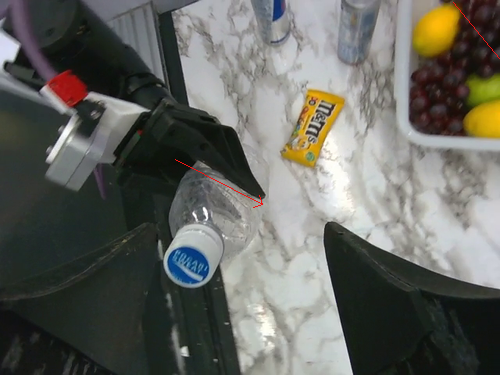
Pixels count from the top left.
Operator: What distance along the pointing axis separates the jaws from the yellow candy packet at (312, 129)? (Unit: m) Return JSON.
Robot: {"answer_m": 0.310}
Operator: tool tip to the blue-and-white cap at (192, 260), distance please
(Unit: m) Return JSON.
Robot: {"answer_m": 0.038}
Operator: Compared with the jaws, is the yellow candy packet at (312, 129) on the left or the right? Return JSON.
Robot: {"answer": "right"}
